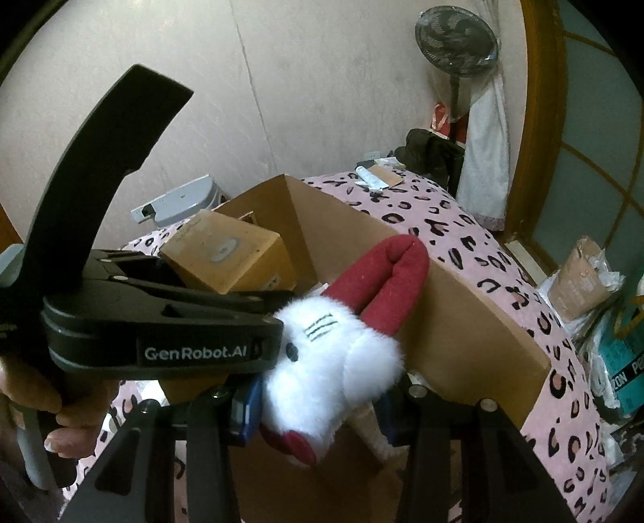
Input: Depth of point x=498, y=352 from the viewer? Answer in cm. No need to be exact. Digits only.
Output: 10
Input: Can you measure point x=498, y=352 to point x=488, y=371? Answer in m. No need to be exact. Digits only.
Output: 0.02
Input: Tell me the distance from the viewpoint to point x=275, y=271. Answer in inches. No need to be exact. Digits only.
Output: 5
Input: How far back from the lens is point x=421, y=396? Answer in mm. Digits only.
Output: 70
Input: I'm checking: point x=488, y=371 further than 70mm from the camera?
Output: Yep.
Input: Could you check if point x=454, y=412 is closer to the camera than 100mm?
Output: Yep.
